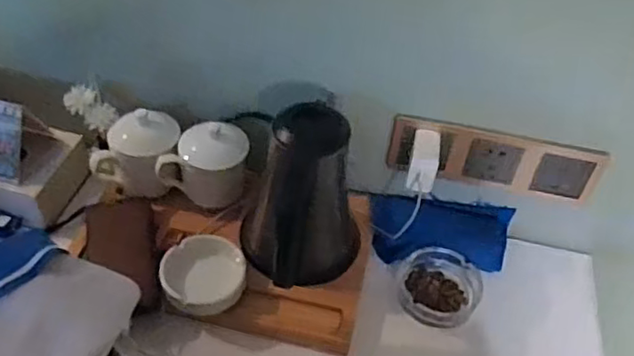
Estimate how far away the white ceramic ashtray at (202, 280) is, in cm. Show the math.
Edges: (158, 276), (246, 276)
Real size ~ 10.7 cm
Apparent size = 246 - 158 = 88 px
Focal length ~ 630 px
Depth = focal length * real size / apparent size = 630 * 10.7 / 88 = 76.6 cm
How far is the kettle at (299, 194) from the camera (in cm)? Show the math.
Edges: (291, 104), (307, 286)
Real size ~ 21.6 cm
Apparent size = sqrt((307 - 291)**2 + (286 - 104)**2) = 183 px
Depth = focal length * real size / apparent size = 630 * 21.6 / 183 = 74.4 cm
